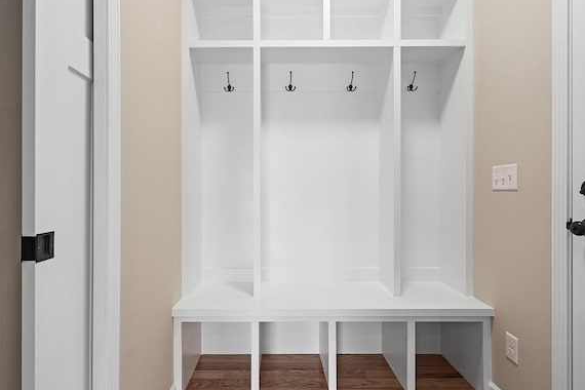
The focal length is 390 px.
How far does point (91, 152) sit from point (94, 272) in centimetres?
37

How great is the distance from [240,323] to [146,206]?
1242 mm

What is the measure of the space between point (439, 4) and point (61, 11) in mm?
2179

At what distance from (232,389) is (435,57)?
2.18m

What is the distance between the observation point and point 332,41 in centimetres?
211

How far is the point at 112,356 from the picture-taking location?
1171 mm

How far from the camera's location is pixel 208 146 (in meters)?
2.43

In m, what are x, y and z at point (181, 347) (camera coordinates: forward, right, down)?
(1.88, -0.55, 0.75)

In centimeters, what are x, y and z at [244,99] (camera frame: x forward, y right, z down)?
(244, -30, -61)

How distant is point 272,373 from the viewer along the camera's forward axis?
216cm

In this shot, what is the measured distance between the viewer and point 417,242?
2492 mm

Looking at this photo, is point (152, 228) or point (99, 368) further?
point (152, 228)

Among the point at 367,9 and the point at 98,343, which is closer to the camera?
the point at 98,343

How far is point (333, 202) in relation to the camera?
8.14ft

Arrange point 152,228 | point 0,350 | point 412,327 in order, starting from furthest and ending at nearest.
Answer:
point 412,327 > point 152,228 > point 0,350

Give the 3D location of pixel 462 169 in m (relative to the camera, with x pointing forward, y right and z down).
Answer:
(2.18, 0.93, -0.14)

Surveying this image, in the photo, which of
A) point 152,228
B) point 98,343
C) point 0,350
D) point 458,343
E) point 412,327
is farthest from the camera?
point 458,343

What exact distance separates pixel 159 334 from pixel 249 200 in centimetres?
104

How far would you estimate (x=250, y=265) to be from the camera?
2441 millimetres

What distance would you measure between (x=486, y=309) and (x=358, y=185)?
0.99 meters

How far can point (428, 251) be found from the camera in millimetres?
2490

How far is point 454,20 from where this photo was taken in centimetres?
229

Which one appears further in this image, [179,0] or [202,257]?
[202,257]
